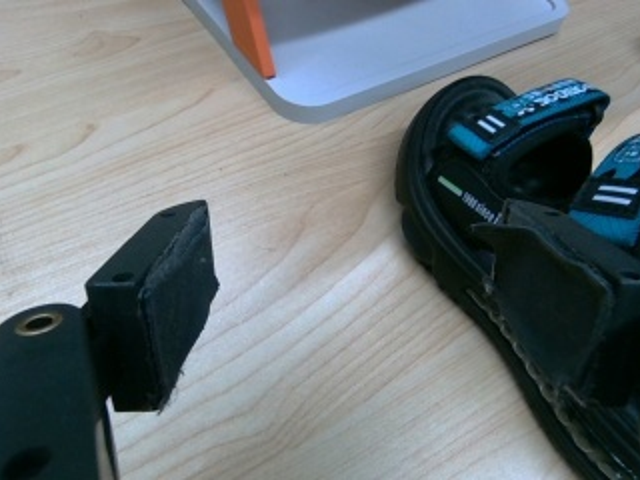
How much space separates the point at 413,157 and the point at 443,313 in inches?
2.71

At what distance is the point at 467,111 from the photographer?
0.20 meters

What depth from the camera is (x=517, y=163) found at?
0.589 feet

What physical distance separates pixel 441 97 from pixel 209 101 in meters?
0.12

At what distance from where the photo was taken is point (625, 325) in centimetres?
7.0

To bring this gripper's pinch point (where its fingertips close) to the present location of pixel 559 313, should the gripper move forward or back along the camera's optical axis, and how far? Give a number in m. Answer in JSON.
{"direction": "back", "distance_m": 0.027}

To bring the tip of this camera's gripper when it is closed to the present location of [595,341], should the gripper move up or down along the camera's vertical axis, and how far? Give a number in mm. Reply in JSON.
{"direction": "down", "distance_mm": 22}

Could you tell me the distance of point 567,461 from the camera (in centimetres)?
15.6

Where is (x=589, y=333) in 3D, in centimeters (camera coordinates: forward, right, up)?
(7.3, 4.6, -1.6)

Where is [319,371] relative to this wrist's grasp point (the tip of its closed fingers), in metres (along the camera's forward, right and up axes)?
(0.058, -0.007, -0.054)

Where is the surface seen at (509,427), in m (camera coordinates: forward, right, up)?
(0.161, 0.071, -0.070)

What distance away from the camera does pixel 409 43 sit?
0.27m

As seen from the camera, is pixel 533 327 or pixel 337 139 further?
pixel 337 139

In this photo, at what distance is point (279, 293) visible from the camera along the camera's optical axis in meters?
0.18

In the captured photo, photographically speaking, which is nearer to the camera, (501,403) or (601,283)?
(601,283)

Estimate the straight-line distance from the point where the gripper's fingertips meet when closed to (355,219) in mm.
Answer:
98

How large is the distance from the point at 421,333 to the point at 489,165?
0.235 feet

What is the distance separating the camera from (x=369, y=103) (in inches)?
9.80

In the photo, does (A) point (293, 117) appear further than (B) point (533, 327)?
Yes

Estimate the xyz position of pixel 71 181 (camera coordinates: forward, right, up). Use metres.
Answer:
(0.201, -0.115, 0.027)

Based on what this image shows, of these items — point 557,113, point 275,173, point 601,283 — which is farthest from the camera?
point 275,173

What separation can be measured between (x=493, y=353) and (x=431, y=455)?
0.161 ft

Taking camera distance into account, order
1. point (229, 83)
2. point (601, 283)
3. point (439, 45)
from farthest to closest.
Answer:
point (439, 45) > point (229, 83) > point (601, 283)

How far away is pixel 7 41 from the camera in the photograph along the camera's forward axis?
249mm

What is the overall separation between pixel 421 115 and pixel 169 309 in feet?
0.53

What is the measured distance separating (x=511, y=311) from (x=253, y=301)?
0.353 ft

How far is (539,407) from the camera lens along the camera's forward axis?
0.16 metres
